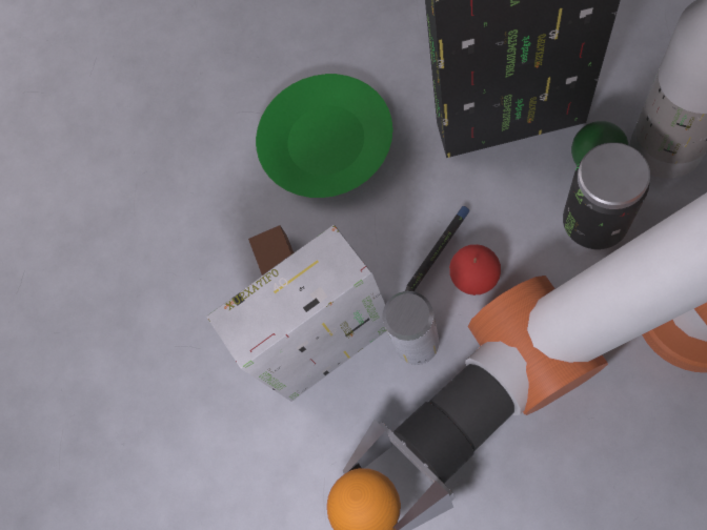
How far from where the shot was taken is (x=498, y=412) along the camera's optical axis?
2.511 ft

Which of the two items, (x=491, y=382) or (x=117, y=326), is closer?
(x=491, y=382)

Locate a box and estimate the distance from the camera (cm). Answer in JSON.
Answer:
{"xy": [303, 316], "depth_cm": 70.3}

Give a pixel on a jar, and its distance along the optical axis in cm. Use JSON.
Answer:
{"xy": [605, 196], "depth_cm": 77.0}

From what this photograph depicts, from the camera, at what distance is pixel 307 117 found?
1008 mm

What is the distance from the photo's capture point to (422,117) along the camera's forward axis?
98.6cm

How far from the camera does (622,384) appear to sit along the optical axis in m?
0.84

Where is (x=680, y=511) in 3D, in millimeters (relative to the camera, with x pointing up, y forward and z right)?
(-263, 785, 348)

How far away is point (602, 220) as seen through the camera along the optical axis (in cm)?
80.2

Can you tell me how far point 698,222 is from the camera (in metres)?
0.60

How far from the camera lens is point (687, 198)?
0.89 meters

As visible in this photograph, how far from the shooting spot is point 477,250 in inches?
33.80

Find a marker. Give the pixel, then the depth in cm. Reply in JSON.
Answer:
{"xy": [437, 249], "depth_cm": 91.0}

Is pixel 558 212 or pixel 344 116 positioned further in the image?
pixel 344 116

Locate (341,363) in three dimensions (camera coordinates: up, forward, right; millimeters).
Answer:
(-118, 888, -14)

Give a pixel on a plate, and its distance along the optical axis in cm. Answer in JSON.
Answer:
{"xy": [324, 136], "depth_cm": 99.5}

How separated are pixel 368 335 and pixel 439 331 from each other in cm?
8.8

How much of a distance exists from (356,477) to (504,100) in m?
0.45

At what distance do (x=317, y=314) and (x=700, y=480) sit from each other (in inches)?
17.90

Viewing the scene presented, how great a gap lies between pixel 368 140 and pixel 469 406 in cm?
39.3

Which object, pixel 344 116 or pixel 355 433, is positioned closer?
pixel 355 433
